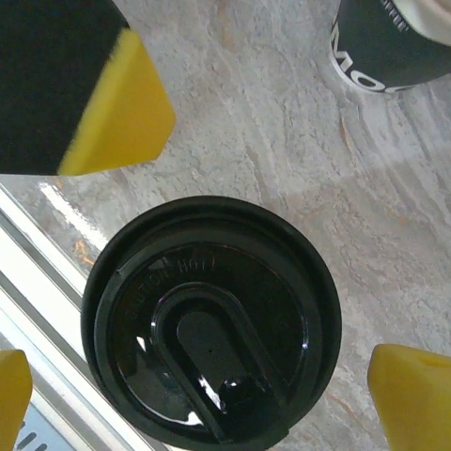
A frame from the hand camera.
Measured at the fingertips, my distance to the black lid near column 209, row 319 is 14 millimetres.
